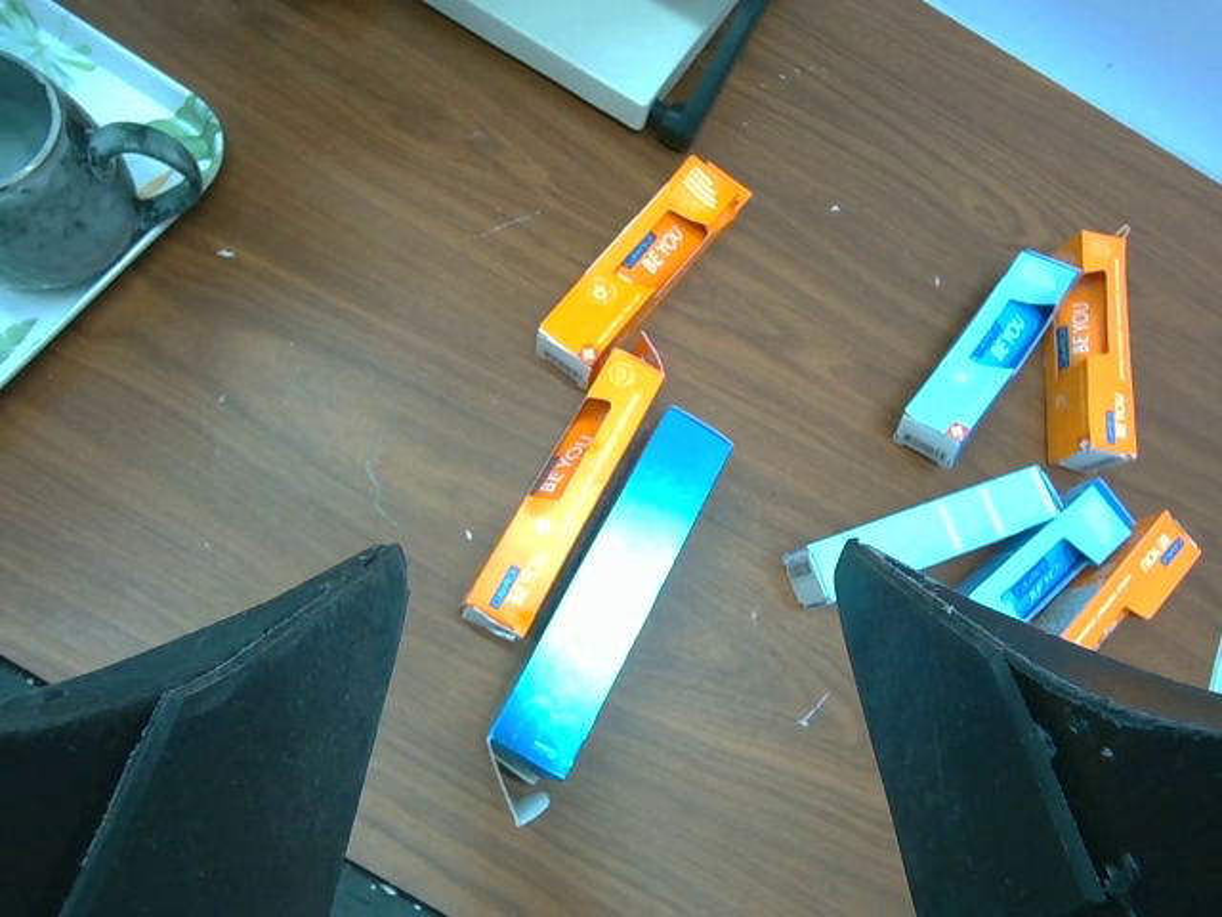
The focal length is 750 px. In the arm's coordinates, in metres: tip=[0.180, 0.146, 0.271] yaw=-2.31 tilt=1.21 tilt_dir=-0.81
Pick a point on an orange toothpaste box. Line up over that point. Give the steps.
Orange toothpaste box: pixel (1089, 363)
Spot straight below the gripper: (540, 651)
Gap right in the picture ≈ 0.338 m
Gap up in the picture ≈ 0.180 m
Picture right, in the arm's axes = (cos(yaw), sin(yaw)) = (cos(-2.31), sin(-2.31)) = (-0.674, -0.739)
Picture up, in the arm's axes = (-sin(yaw), cos(yaw)) = (0.739, -0.674)
Move = gap right * picture right + gap up * picture up = 0.338 * (-0.674, -0.739) + 0.180 * (0.739, -0.674) = (-0.095, -0.371) m
Goal = tip + move = (0.180, 0.146) + (-0.095, -0.371) = (0.085, -0.225) m
Distance to move = sqrt((-0.095)^2 + (-0.371)^2) = 0.383 m
Lined up already (within 0.02 m)? 0.383 >= 0.02, so no
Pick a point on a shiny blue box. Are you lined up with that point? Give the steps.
Shiny blue box: pixel (537, 736)
Spot straight below the gripper: (540, 651)
Gap right in the picture ≈ 0.000 m
Gap up in the picture ≈ -0.037 m
Picture right, in the arm's axes = (cos(yaw), sin(yaw)) = (cos(-2.31), sin(-2.31)) = (-0.674, -0.739)
Picture up, in the arm's axes = (-sin(yaw), cos(yaw)) = (0.739, -0.674)
Move = gap right * picture right + gap up * picture up = 0.000 * (-0.674, -0.739) + (-0.037) * (0.739, -0.674) = (-0.027, 0.025) m
Goal = tip + move = (0.180, 0.146) + (-0.027, 0.025) = (0.153, 0.171) m
Distance to move = sqrt((-0.027)^2 + 0.025^2) = 0.037 m
Lined up (within 0.02 m)? 0.037 >= 0.02, so no
